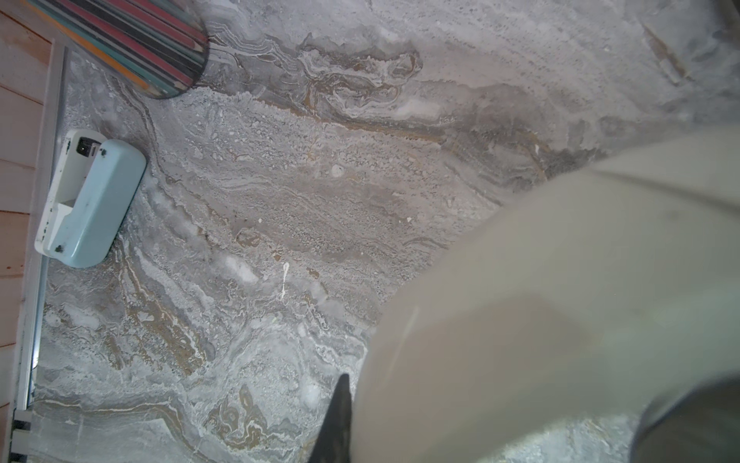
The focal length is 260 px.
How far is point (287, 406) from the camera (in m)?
0.21
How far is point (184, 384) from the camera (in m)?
0.22
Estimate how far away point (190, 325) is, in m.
0.22
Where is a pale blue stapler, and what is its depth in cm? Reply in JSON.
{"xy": [101, 166], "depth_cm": 20.8}
